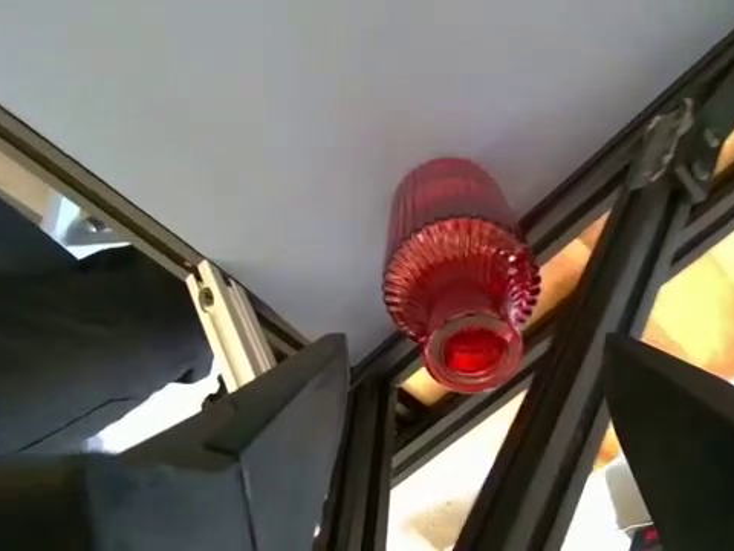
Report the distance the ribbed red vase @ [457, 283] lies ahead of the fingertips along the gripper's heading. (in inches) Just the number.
2.4

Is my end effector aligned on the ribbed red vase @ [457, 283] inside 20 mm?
yes

